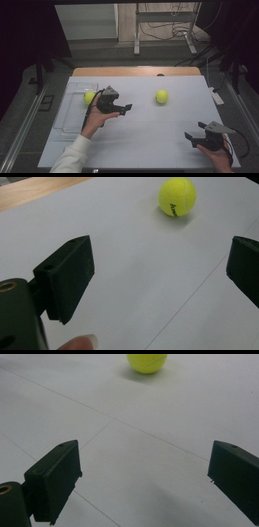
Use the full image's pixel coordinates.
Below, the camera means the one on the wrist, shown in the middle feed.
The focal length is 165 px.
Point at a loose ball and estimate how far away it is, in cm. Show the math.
Position in the image: (176, 197)
Opposite edges: (158, 196), (195, 196)
Size in the image = 195 − 158 = 37 px
Physical size ≈ 6.2 cm
Depth = focal length × physical size ÷ size in the image = 165 × 6.2 ÷ 37 = 27.6 cm
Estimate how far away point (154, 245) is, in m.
0.264
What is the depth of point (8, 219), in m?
0.255
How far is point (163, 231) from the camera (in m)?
0.285
